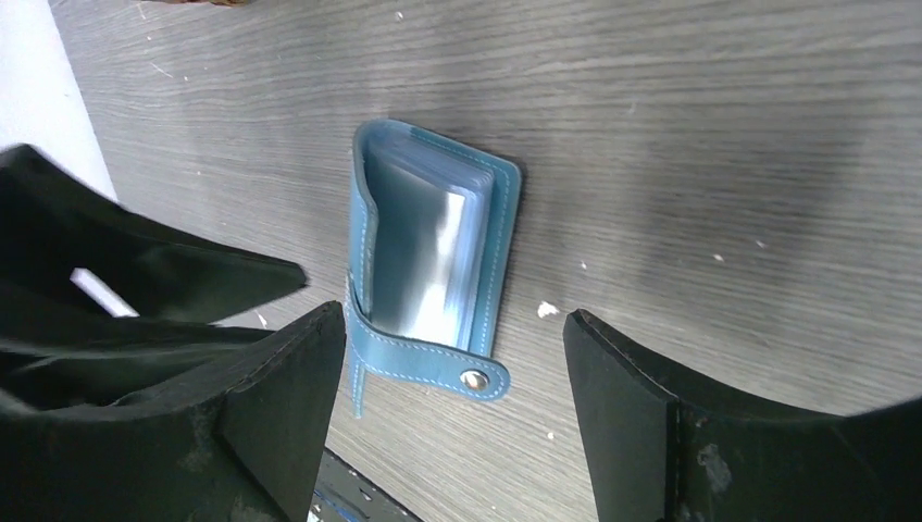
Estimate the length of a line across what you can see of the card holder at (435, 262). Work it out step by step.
Real span ≈ 9.9 cm
Opposite edges: (428, 384), (437, 134)
Apparent span = √((437 - 428)² + (384 - 134)²) = 250 px
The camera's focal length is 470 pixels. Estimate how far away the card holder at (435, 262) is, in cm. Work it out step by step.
Depth = focal length · real span / apparent span = 470 · 9.9 / 250 = 18.6 cm
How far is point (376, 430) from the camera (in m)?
0.320
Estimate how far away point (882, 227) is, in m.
0.113
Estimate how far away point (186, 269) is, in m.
0.209
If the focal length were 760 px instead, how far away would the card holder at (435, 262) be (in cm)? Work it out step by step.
Depth = focal length · real span / apparent span = 760 · 9.9 / 250 = 30.1 cm
